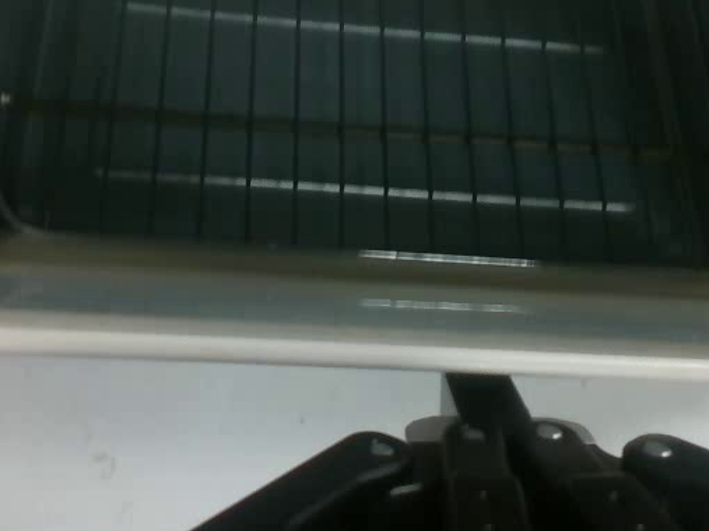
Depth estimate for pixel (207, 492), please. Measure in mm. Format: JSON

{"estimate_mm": 407}

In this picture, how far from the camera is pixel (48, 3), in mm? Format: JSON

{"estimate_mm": 452}

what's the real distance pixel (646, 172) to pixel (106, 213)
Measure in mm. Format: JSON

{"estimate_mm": 291}

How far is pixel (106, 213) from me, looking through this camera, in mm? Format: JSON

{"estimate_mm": 420}

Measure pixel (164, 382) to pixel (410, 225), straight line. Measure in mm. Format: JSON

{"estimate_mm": 150}

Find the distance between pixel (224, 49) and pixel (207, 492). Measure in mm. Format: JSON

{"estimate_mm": 236}

